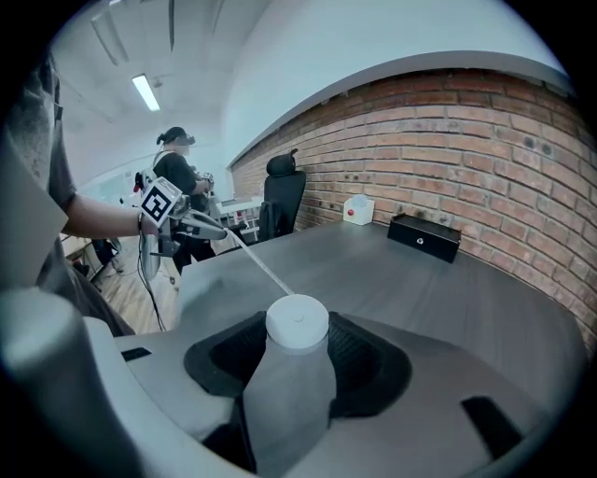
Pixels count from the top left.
Q: Between the surface at [348, 187] and the black box @ [424, 236], which is at greater depth?
A: The farther one is the surface at [348, 187].
Q: What distance separates the round white tape measure case @ [297, 323] from the camera?
A: The round white tape measure case @ [297, 323] sits about 98mm away.
Q: Give the depth of the surface at [367, 225] relative to the camera.
A: Maybe 629mm.
Q: In this picture, how far from the camera is the surface at [341, 134]?
A: Estimated at 657mm.
Q: Judging from the image, how far is the surface at [184, 281] from the black box @ [424, 236]?
A: I'd say 733mm.
Q: Can you tell how far the surface at [390, 123] is from the camera?
A: The camera is 443mm from the surface at [390, 123].
Q: From this vantage point, how far off is the surface at [245, 306]?
A: Close to 252mm.
